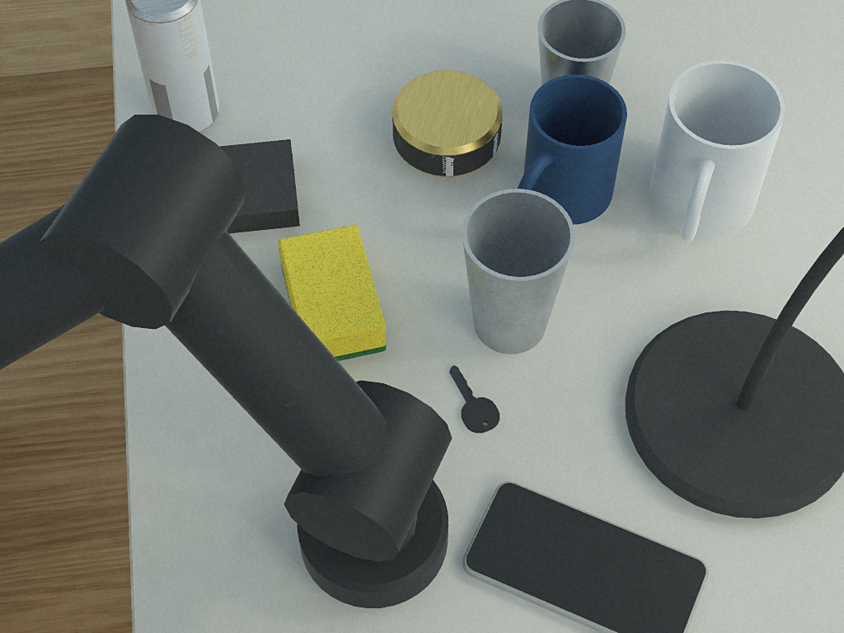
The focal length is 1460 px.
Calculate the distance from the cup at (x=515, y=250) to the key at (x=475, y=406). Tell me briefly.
Approximately 114 mm.
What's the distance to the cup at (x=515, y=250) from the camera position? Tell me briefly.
Approximately 1027 mm.
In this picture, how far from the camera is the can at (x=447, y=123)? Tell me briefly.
Somewhere near 1111 mm.
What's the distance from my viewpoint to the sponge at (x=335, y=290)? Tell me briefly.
Roughly 1030 mm.
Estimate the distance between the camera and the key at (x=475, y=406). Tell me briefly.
About 1016 mm from the camera.
